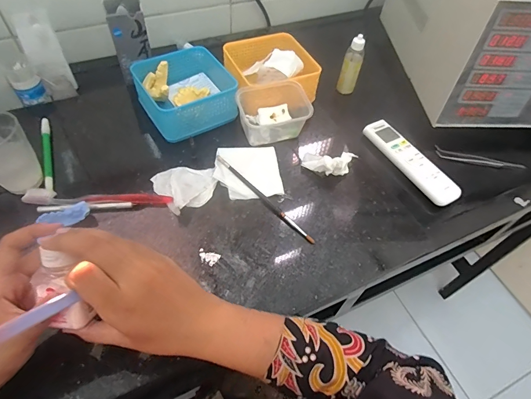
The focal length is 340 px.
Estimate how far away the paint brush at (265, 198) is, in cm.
47.7
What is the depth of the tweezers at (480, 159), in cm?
57.1
